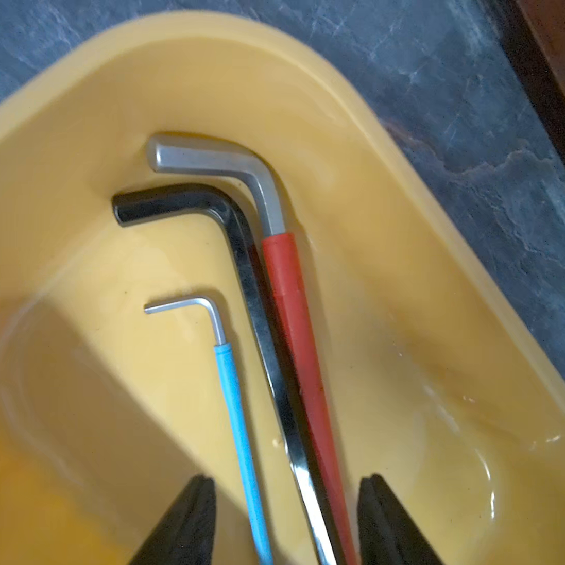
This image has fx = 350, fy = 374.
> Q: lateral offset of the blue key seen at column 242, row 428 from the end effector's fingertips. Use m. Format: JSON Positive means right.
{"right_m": -0.017}
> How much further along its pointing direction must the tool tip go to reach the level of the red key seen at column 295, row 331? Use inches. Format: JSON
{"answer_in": 2.2}
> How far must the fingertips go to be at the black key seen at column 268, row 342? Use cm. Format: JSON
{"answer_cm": 5.6}
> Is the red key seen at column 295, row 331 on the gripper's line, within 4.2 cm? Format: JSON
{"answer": true}
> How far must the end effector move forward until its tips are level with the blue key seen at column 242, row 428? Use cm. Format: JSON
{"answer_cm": 4.5}
